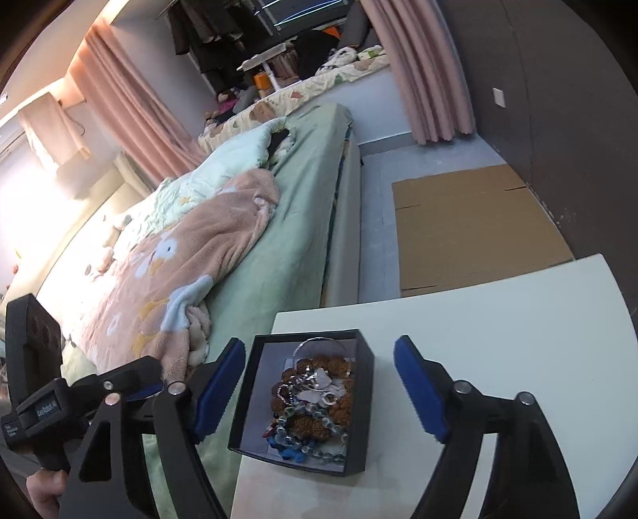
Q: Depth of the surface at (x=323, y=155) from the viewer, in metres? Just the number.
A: 0.706
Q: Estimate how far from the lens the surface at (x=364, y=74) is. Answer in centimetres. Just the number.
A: 110.8
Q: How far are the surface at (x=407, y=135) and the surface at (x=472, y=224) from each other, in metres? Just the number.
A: 0.909
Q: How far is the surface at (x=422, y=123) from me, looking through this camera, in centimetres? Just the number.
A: 116.5
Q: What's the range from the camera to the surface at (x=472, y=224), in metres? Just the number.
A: 0.819
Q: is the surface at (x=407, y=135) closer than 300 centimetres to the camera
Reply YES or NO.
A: YES
